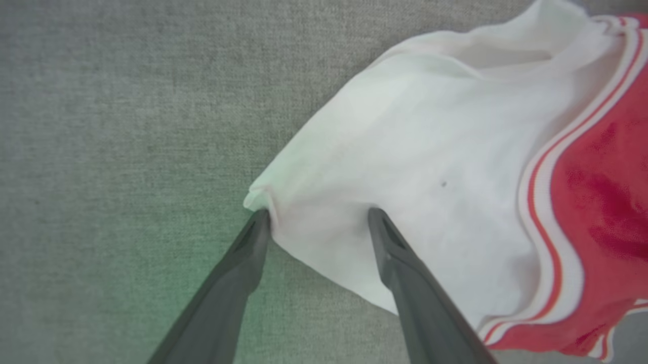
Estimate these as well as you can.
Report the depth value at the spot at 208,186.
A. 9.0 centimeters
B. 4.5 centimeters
A
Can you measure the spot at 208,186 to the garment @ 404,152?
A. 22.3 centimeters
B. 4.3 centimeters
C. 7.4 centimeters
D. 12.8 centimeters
C
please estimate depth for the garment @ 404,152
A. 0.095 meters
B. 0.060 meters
A
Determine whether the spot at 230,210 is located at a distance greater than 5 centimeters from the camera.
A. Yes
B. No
A
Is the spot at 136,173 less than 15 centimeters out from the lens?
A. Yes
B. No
A
